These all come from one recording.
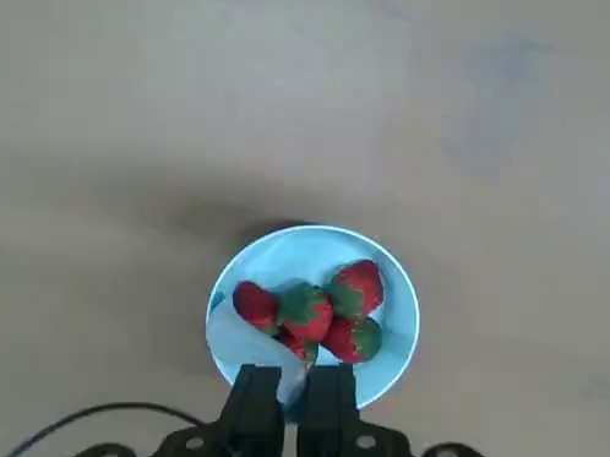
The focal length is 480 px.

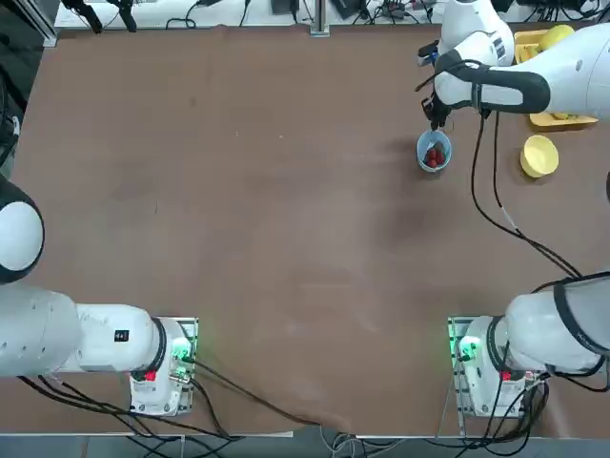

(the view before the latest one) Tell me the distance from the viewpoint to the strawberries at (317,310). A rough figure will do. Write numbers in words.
Two hundred seventy millimetres.
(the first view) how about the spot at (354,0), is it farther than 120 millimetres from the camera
Yes.
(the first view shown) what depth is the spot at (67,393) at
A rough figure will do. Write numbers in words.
Three hundred eleven millimetres.
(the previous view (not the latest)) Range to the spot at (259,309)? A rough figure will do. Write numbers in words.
Two hundred seventy-eight millimetres.
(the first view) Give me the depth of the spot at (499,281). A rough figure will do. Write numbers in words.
Three hundred twenty-two millimetres.
